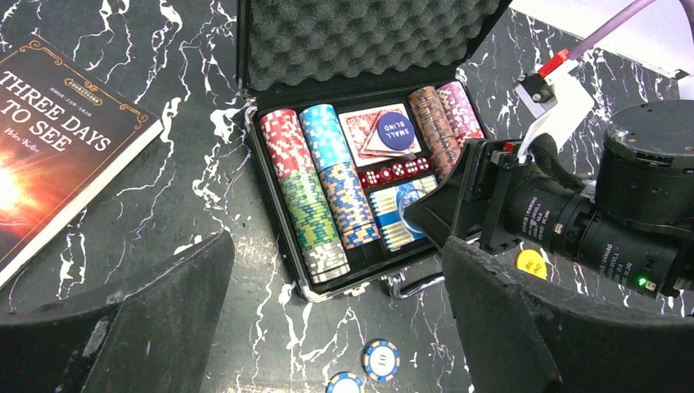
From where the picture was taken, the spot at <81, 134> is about 31.8 centimetres away.
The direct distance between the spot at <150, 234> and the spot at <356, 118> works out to 24.6 centimetres.
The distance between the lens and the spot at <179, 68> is 38.0 centimetres.
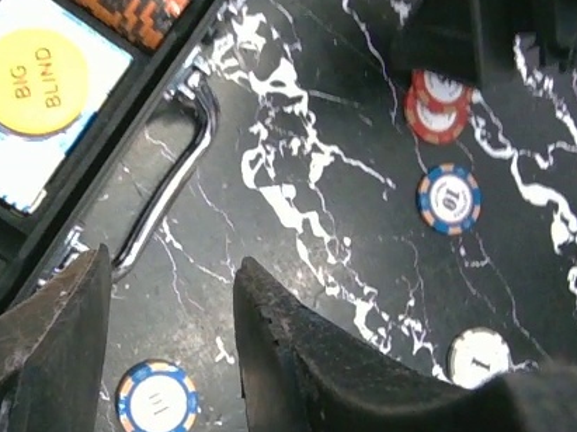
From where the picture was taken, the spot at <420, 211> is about 36.4 centimetres away.
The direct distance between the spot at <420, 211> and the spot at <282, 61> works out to 11.6 centimetres.
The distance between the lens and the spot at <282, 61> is 33.9 centimetres.
